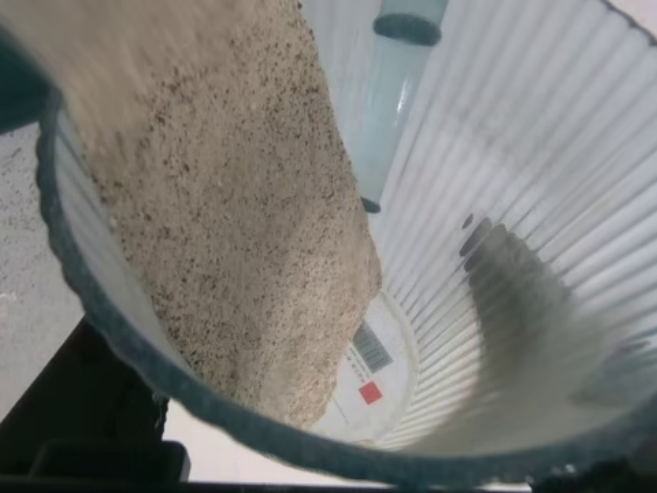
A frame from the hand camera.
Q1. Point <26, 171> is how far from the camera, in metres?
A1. approximately 0.223 m

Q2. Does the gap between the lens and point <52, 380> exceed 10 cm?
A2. no

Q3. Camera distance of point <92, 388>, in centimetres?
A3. approximately 7.2 cm

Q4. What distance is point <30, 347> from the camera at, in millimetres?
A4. approximately 363 mm

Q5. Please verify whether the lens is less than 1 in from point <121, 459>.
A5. no

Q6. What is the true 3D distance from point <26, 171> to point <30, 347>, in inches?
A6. approximately 8.4 in

